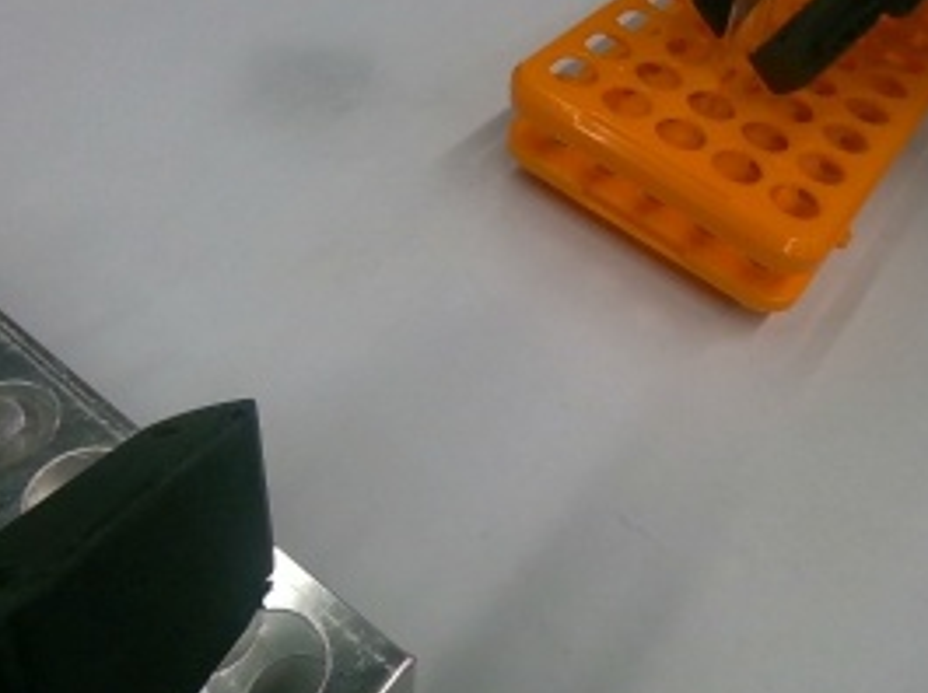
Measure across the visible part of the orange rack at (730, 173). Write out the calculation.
True size ≈ 12.2 cm
Edges: (610, 1), (881, 175)
Size in pixels = √((881 - 610)² + (175 - 1)²) = 322 px
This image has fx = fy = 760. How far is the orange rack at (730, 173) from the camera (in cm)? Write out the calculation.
Depth = focal length × true size / size in pixels = 760 × 12.2 / 322 = 28.8 cm
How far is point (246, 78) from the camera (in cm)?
31.0
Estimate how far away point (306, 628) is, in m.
0.129
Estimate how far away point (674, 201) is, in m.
0.251
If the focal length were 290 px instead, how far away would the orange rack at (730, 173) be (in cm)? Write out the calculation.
Depth = focal length × true size / size in pixels = 290 × 12.2 / 322 = 11.0 cm
